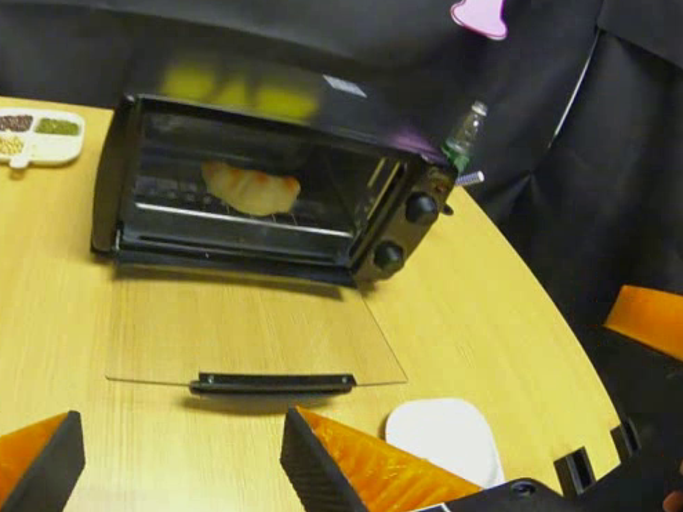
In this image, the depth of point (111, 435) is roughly 25cm.
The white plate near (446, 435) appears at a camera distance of 37cm.
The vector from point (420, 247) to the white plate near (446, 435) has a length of 31cm.
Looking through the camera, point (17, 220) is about 35cm away.
